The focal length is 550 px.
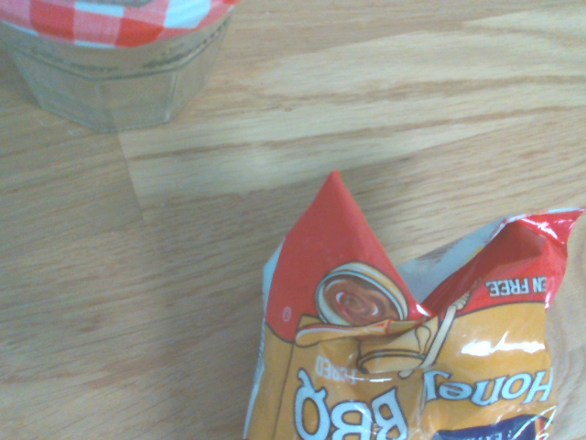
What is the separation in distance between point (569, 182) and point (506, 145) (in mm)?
39

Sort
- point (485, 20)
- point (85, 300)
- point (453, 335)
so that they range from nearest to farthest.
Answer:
point (453, 335)
point (85, 300)
point (485, 20)

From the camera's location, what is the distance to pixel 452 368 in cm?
16.0

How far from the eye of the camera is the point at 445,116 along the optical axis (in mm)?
260

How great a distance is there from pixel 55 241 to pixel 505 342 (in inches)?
6.19

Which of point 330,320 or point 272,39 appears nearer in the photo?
point 330,320

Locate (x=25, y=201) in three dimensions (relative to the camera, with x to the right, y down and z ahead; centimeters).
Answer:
(-9.7, -0.7, 20.4)

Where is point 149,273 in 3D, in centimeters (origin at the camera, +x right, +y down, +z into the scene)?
(-5.5, 2.0, 21.3)

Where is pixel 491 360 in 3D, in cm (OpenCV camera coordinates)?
(5.7, 4.0, 16.2)

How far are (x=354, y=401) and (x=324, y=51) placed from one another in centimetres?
15.4

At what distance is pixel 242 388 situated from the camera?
217mm

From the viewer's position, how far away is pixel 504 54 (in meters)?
0.28

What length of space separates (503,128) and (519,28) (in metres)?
0.05

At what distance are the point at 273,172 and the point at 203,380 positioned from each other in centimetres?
8.8

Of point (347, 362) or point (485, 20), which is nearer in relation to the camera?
point (347, 362)

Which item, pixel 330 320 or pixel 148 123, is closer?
pixel 330 320

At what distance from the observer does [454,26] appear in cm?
26.9

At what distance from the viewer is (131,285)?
21.0 centimetres

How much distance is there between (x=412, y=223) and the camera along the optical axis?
0.25 metres

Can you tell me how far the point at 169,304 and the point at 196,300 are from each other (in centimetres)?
1.0

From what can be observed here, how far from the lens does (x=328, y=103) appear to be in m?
0.24

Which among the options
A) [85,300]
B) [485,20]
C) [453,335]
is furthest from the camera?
[485,20]

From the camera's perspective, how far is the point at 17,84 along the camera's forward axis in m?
0.21
